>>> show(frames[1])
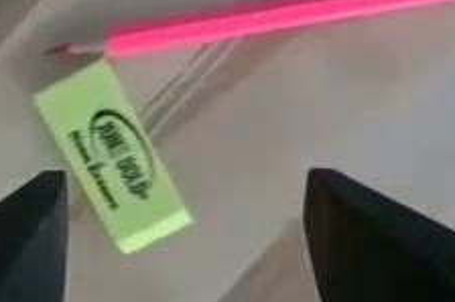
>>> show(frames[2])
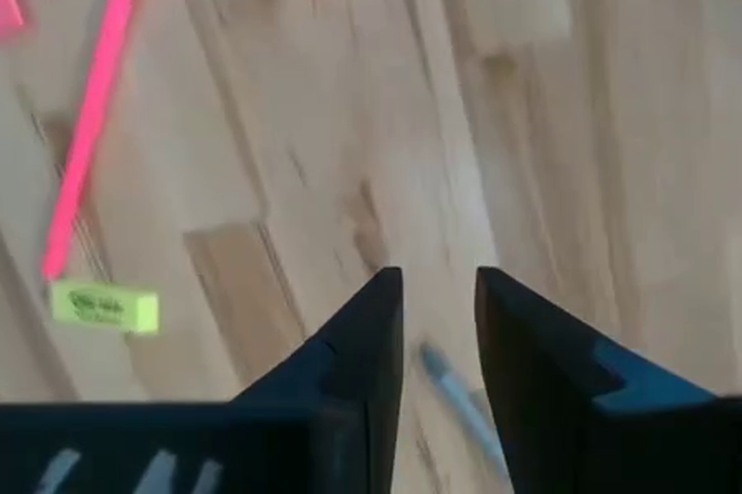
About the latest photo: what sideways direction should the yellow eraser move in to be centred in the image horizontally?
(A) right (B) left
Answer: A
